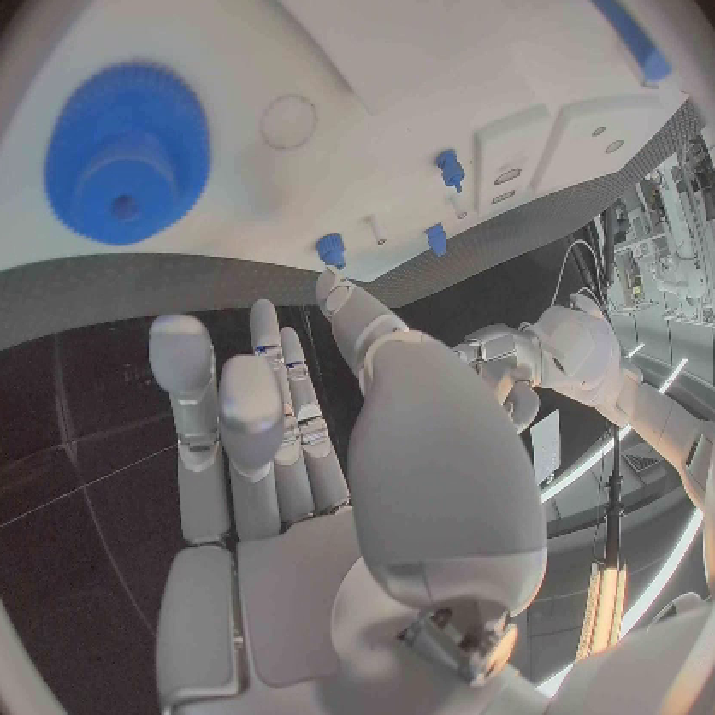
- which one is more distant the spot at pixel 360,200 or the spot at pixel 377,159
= spot at pixel 360,200
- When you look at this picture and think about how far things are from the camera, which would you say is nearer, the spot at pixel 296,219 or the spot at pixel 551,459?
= spot at pixel 296,219
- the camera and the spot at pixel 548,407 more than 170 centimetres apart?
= no
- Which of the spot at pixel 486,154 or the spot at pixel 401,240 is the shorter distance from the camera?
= spot at pixel 486,154
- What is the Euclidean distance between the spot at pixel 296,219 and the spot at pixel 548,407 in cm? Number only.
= 136.2
